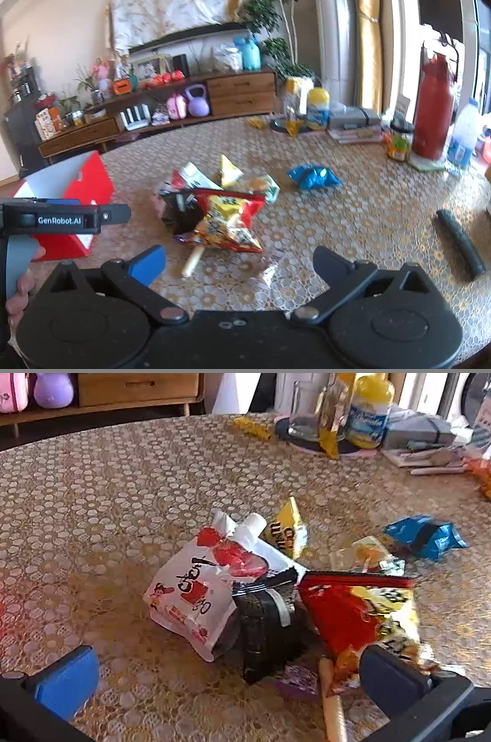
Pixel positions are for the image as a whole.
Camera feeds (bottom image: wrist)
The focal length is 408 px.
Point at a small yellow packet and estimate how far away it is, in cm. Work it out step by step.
Pixel: (287, 527)
Edge pixels: (275, 515), (307, 539)
Span in the image = √((307 − 275)² + (539 − 515)²) = 40 px
True span ≈ 3.8 cm
Distance = focal length × true span / span in the image = 408 × 3.8 / 40 = 38.8 cm
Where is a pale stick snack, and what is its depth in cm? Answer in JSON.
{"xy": [334, 711], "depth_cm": 24.9}
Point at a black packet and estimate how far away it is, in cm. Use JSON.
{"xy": [266, 625], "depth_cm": 26.3}
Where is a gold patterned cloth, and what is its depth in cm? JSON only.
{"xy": [104, 516], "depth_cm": 41.4}
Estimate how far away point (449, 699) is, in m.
0.08
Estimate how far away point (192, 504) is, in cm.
44.2
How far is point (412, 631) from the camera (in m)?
0.24
